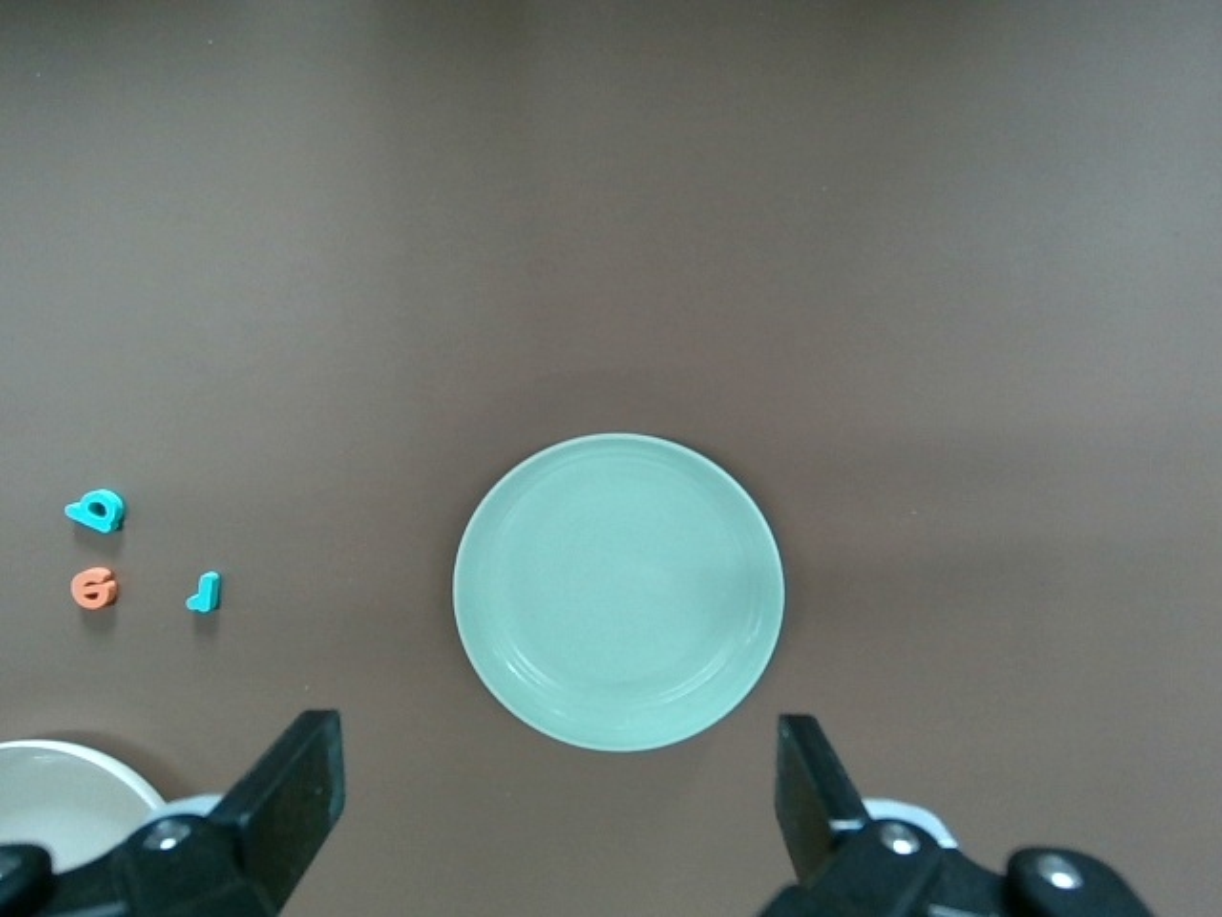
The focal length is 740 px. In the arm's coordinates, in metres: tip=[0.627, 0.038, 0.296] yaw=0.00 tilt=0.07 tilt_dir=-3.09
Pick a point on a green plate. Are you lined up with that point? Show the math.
Green plate: pixel (621, 583)
Where the gripper would land: (625, 501)
Gap right in the picture ≈ -0.003 m
Gap up in the picture ≈ -0.052 m
Picture right, in the arm's axes = (cos(yaw), sin(yaw)) = (cos(0.00), sin(0.00)) = (1.000, 0.000)
Picture up, in the arm's axes = (-sin(yaw), cos(yaw)) = (0.000, 1.000)
Move = gap right * picture right + gap up * picture up = -0.003 * (1.000, 0.000) + (-0.052) * (0.000, 1.000) = (-0.003, -0.052) m
New position = tip + move = (0.627, 0.038) + (-0.003, -0.052) = (0.624, -0.014) m
Length of the move = sqrt((-0.003)^2 + (-0.052)^2) = 0.052 m
Lined up (within 0.02 m)? 0.052 >= 0.02, so no
